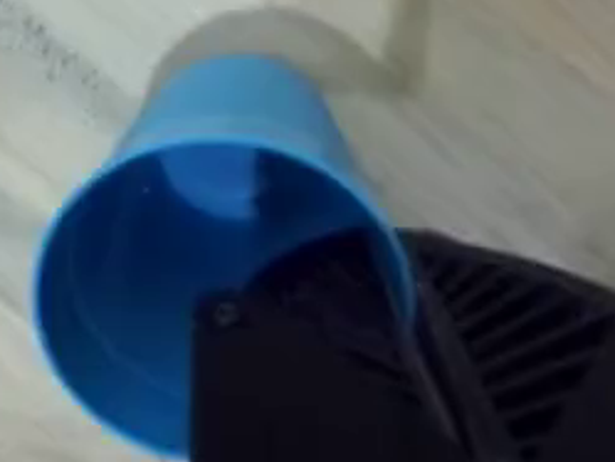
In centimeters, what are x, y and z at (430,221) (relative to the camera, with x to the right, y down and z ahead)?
(3.7, -0.3, 28.2)

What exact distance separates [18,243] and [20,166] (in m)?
0.03

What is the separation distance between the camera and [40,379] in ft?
1.02

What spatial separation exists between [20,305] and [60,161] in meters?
0.06

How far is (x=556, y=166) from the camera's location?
0.906 feet

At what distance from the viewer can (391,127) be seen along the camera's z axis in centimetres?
27.4

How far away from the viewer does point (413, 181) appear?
0.28m

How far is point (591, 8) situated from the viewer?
10.27 inches

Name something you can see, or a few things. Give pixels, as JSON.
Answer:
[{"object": "blue cup", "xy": [206, 248]}]

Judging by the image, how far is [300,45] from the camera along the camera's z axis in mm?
266

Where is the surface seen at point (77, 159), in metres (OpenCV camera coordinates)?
(-0.073, -0.023, 0.280)

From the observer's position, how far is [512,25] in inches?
10.37

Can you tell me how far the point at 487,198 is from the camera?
280 mm
